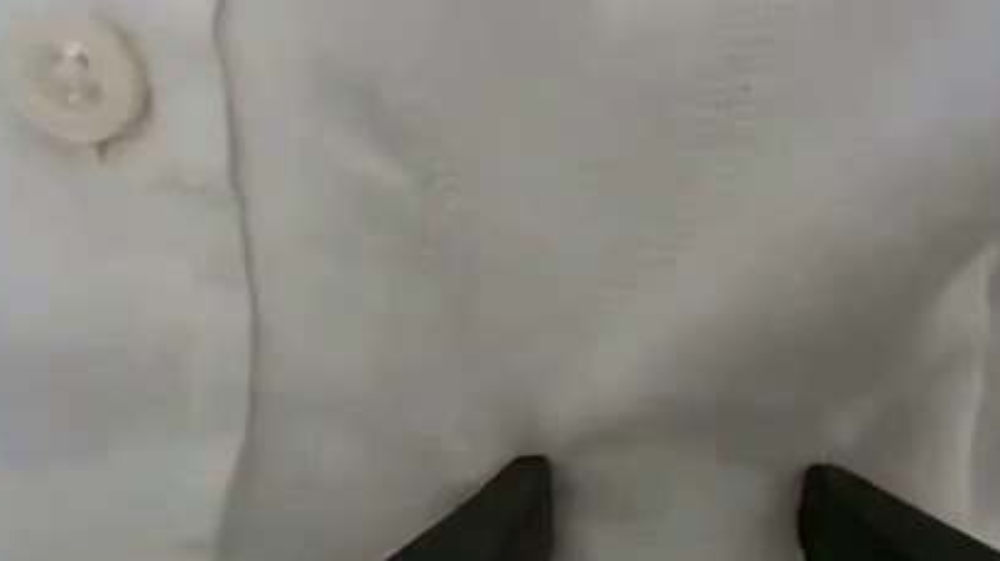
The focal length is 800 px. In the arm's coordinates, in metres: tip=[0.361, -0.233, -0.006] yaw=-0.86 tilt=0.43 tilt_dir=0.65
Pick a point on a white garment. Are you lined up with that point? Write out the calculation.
White garment: at (660, 202)
Going straight down, the gripper lands at: (678, 509)
Error right in the image ~ -0.003 m
Error up in the image ~ 0.039 m
Image right, in the arm's axes = (cos(yaw), sin(yaw)) = (cos(-0.86), sin(-0.86)) = (0.652, -0.758)
Image up, in the arm's axes = (-sin(yaw), cos(yaw)) = (0.758, 0.652)
Move = error right * image right + error up * image up = -0.003 * (0.652, -0.758) + 0.039 * (0.758, 0.652) = (0.028, 0.028) m
Goal = tip + move = (0.361, -0.233) + (0.028, 0.028) = (0.389, -0.205) m
Distance to move = sqrt(0.028**2 + 0.028**2) = 0.040 m
Lined up (within 0.02 m)? 0.040 >= 0.02, so no
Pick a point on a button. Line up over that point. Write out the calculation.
Button: at (72, 69)
Going straight down, the gripper lands at: (678, 509)
Error right in the image ~ -0.078 m
Error up in the image ~ 0.057 m
Image right, in the arm's axes = (cos(yaw), sin(yaw)) = (cos(-0.86), sin(-0.86)) = (0.652, -0.758)
Image up, in the arm's axes = (-sin(yaw), cos(yaw)) = (0.758, 0.652)
Move = error right * image right + error up * image up = -0.078 * (0.652, -0.758) + 0.057 * (0.758, 0.652) = (-0.008, 0.096) m
Goal = tip + move = (0.361, -0.233) + (-0.008, 0.096) = (0.353, -0.137) m
Distance to move = sqrt((-0.008)**2 + 0.096**2) = 0.096 m
Lined up already (within 0.02 m)? 0.096 >= 0.02, so no
